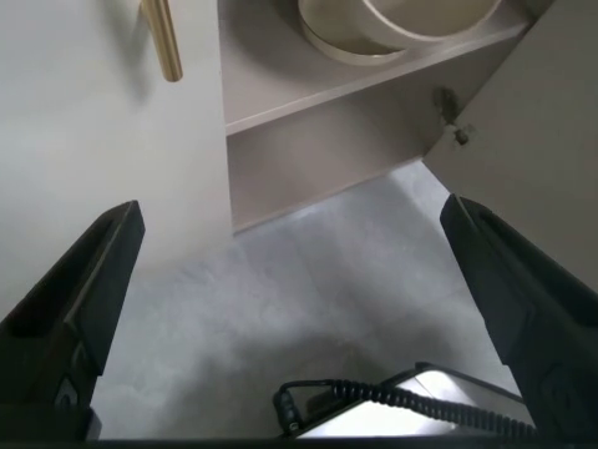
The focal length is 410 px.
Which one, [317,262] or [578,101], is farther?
[317,262]

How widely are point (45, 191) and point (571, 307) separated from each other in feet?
1.083

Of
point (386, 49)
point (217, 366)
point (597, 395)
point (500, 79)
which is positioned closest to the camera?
point (597, 395)

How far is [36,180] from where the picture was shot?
0.282m

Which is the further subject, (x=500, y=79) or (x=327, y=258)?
(x=327, y=258)

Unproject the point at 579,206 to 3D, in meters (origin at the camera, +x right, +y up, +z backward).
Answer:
(0.362, 0.023, -0.555)

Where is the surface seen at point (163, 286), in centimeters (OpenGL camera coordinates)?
(-24.6, -11.1, -71.7)

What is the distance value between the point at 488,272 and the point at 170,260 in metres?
0.536

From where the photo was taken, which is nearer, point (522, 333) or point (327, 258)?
point (522, 333)

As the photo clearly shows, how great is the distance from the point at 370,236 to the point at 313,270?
0.135 meters

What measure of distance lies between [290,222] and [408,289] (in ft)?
0.839

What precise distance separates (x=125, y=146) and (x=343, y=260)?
1.799 feet

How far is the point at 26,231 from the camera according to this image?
33.2cm

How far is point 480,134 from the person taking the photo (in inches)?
24.44

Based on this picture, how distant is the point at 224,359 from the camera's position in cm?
69.3

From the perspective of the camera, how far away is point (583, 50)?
457 mm

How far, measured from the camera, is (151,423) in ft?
2.107

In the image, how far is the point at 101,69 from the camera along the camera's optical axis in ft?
0.738

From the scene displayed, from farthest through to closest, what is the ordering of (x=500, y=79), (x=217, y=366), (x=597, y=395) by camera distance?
(x=217, y=366), (x=500, y=79), (x=597, y=395)

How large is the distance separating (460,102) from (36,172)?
0.578 meters

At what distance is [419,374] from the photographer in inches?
19.88

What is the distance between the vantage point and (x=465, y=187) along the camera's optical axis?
70.1cm

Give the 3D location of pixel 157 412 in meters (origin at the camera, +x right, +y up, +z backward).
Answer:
(-0.235, -0.311, -0.649)
